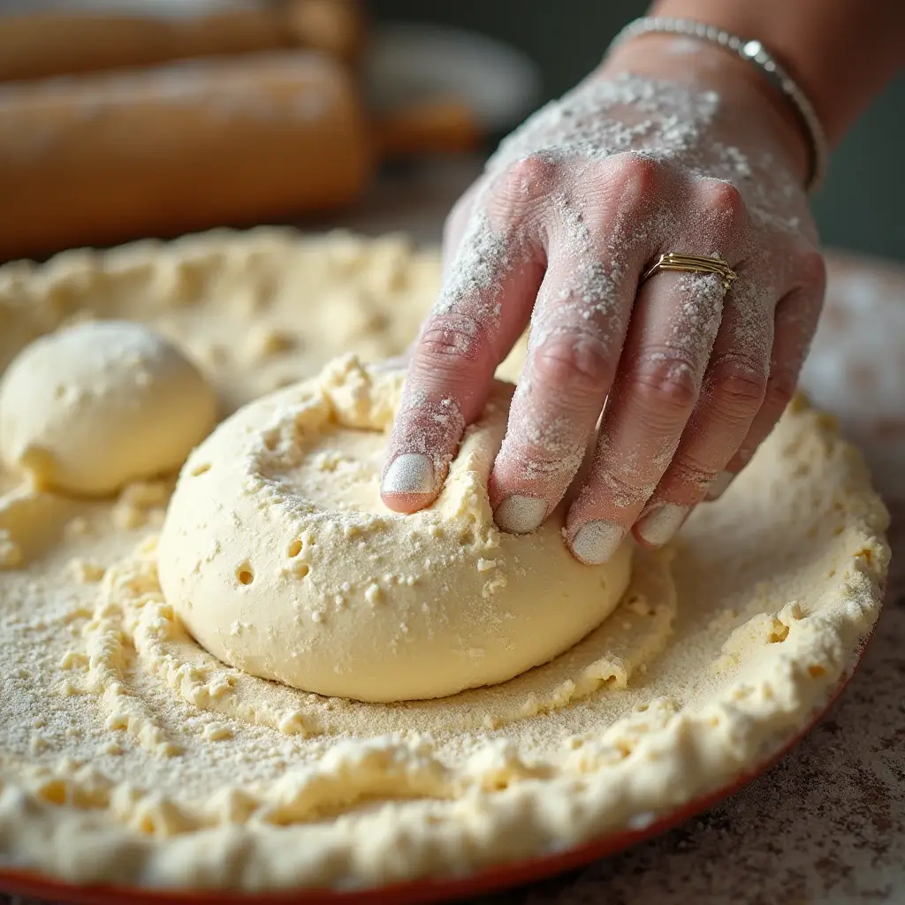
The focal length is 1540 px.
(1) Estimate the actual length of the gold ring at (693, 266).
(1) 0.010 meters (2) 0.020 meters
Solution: 2
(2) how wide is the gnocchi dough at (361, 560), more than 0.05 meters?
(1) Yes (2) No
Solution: 1
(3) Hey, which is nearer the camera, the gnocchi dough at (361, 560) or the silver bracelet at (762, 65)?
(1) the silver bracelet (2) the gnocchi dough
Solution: 2
